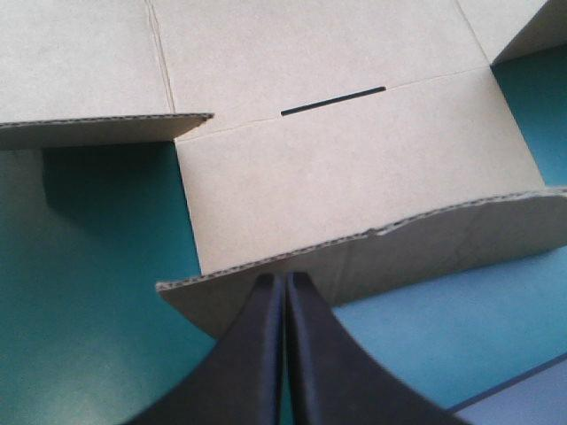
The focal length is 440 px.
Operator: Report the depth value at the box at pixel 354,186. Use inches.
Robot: 9.1
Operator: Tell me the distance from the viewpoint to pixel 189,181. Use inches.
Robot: 9.2
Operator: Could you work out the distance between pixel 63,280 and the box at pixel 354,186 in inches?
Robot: 6.1
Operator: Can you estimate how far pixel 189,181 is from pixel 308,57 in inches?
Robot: 4.0
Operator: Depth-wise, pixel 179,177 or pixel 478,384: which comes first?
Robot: pixel 478,384
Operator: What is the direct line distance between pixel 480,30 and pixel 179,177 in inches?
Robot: 7.7
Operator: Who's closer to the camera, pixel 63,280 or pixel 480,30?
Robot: pixel 63,280
